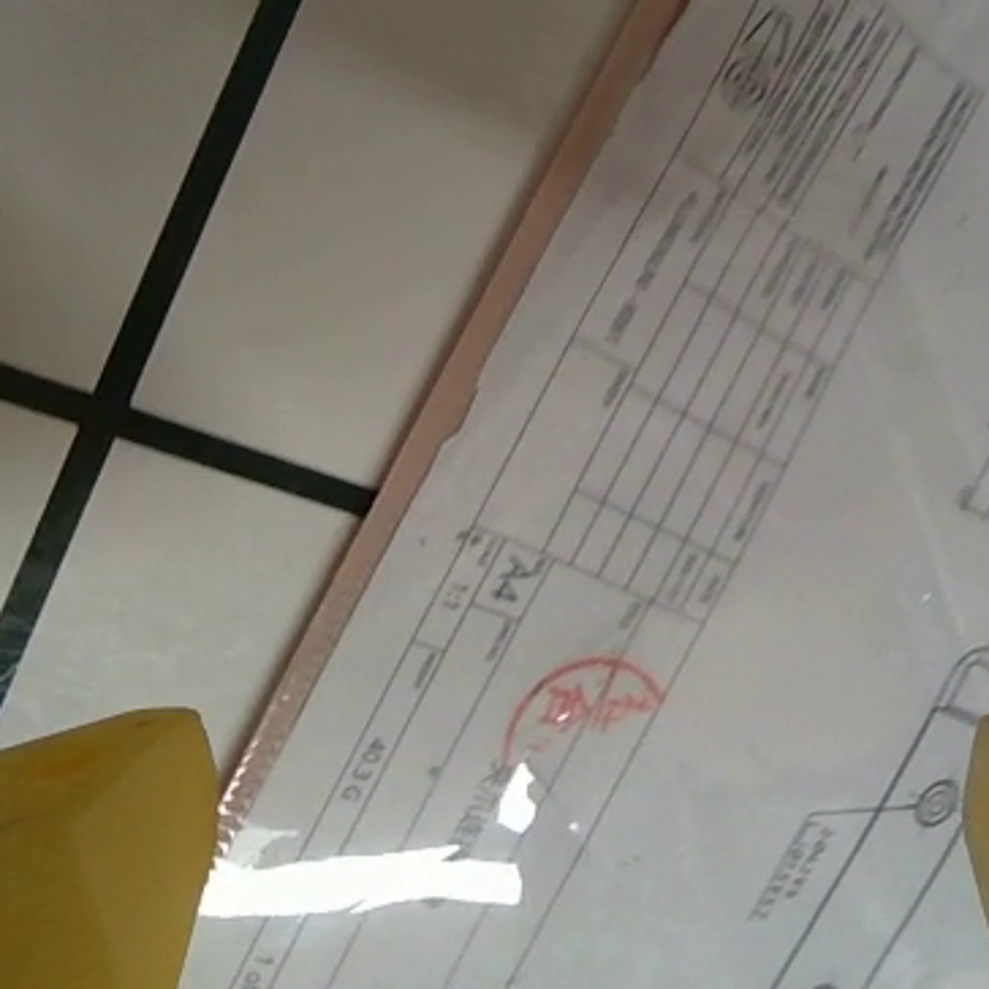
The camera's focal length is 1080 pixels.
1. Which side edge of the image, right or left, would the line drawing at (900, 862) reach if pushed sideways along the longest route out?
Left.
2. Which way should the camera turn, left or right, for the line drawing at (900, 862) to still be visible after whatever is at the centre of the current view has left the frame?
Right.
